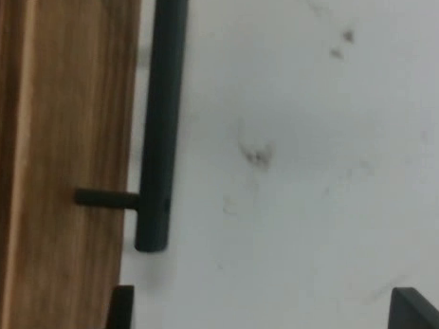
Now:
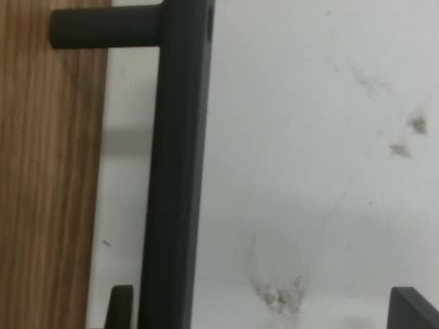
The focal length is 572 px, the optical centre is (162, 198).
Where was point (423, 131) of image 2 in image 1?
[351, 40]
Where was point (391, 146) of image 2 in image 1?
[330, 51]
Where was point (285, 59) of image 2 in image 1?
out of view
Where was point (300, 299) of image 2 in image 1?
[269, 156]
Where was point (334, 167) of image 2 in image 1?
[293, 67]
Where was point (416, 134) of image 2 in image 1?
[347, 42]
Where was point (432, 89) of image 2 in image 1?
[359, 11]
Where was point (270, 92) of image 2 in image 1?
[253, 18]
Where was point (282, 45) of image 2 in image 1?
out of view
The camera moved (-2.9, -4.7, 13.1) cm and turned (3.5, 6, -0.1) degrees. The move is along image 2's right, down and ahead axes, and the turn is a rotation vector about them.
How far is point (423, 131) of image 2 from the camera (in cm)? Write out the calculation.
Same point in image 1: (351, 40)
Lens distortion: small
With the camera's turn undone = (351, 40) rotated by (-3.5, -6, 0.1) degrees = (285, 81)
Disparity in x = 285 - 423 = -138 px
Pixels from centre = 285 - 162 = 123 px
Depth = (focal length * move right - pixels from centre * move ahead) / disparity = (572 * (-2.9) - 123 * 13.1) / (-138) = (-1658.8 - 1611.3) / (-138) = -3270.1 / (-138) = 23.7 cm
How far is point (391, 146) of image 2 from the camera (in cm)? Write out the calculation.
Same point in image 1: (330, 51)
Lens distortion: small
With the camera's turn undone = (330, 51) rotated by (-3.5, -6, 0.1) degrees = (265, 91)
Disparity in x = 265 - 391 = -126 px
Pixels from centre = 265 - 162 = 103 px
Depth = (focal length * move right - pixels from centre * move ahead) / disparity = (572 * (-2.9) - 103 * 13.1) / (-126) = (-1658.8 - 1349.3) / (-126) = -3008.1 / (-126) = 23.9 cm
